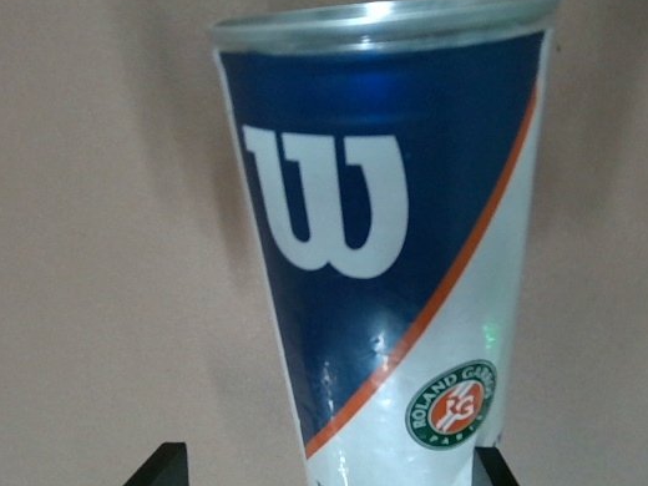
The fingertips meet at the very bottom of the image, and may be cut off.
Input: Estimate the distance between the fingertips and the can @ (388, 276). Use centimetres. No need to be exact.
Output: 9 cm
